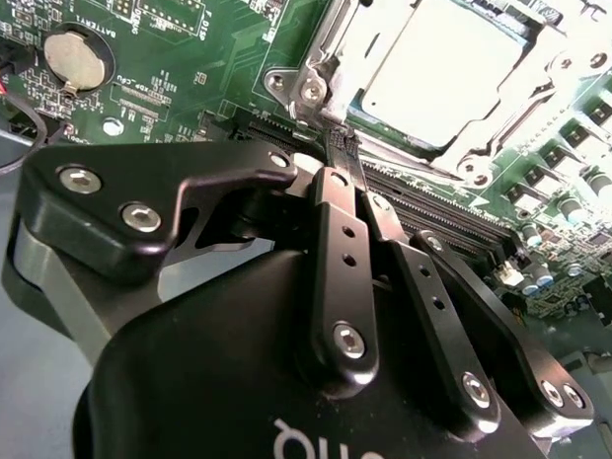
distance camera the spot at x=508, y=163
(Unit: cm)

16.0

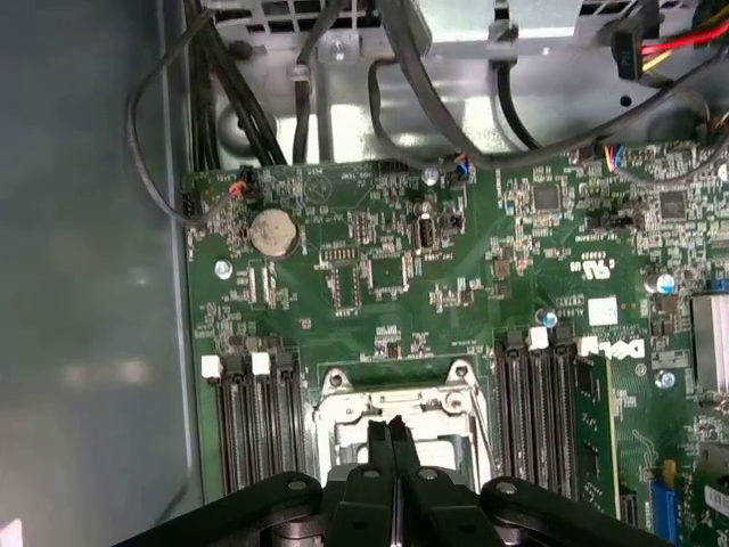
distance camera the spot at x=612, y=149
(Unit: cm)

18.3

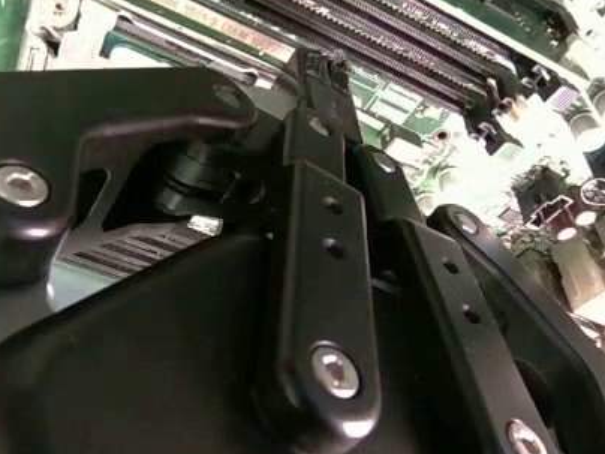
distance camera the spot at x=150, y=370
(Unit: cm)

6.6

